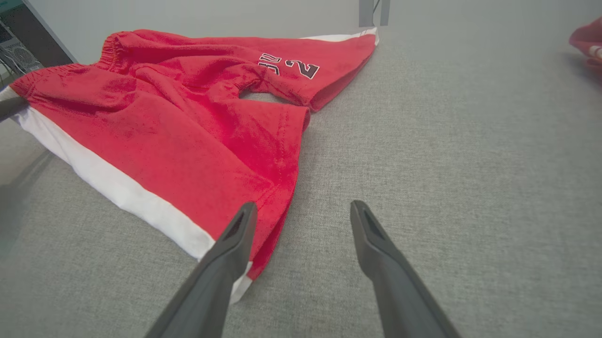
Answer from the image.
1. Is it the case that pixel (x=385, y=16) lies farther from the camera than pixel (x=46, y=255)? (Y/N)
Y
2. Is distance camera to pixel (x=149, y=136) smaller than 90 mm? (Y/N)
N
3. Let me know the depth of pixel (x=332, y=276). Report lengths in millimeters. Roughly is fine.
About 121 mm from the camera.
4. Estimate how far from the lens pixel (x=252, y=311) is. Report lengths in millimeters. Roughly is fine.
I'd say 120 mm.
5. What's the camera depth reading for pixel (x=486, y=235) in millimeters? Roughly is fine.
Around 117 mm.
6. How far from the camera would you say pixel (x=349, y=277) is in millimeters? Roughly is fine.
Its depth is about 119 mm.
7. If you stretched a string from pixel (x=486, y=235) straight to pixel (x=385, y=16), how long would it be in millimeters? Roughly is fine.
Straight line: 629 mm.
